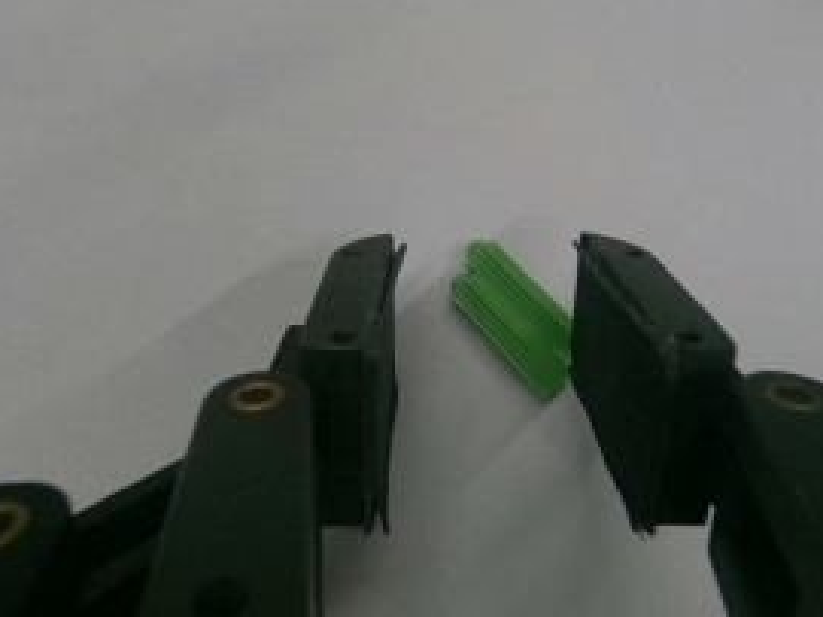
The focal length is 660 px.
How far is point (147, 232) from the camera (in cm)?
11.8
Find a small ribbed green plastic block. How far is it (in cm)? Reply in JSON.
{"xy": [505, 305], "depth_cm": 11.7}
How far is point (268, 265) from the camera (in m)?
0.12
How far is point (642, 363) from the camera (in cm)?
7.4
